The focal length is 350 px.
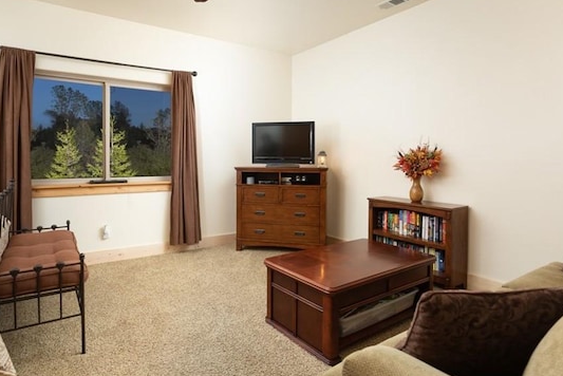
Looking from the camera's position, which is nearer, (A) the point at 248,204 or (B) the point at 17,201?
(B) the point at 17,201

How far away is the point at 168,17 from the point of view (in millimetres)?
3559

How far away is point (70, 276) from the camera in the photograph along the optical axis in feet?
6.18

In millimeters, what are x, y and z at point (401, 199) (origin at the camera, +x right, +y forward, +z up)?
(1186, 3501, -107)

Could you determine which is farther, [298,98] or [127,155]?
[298,98]

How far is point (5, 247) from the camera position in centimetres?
229

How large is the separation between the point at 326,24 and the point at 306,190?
1851 millimetres

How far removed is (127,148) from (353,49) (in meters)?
2.86

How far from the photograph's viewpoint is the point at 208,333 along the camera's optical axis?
222cm

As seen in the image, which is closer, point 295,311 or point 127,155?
point 295,311

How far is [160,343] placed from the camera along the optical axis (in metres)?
2.08

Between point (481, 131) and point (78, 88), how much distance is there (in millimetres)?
3929

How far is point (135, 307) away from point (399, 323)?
1.89 m

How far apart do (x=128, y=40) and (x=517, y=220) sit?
4051 millimetres

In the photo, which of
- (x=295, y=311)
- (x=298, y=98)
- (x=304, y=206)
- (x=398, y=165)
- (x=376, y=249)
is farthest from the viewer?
(x=298, y=98)

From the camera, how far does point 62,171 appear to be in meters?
3.53

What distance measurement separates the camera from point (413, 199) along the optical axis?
3260 mm

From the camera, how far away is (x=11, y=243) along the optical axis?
2.38 meters

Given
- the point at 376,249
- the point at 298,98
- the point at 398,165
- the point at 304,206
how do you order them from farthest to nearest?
the point at 298,98, the point at 304,206, the point at 398,165, the point at 376,249

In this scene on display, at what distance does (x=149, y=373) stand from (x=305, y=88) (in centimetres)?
389

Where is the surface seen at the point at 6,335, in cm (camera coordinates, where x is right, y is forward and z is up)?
(-171, 210, -92)

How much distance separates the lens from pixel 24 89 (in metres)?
3.07

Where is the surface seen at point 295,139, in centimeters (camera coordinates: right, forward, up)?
(16, 421, 58)
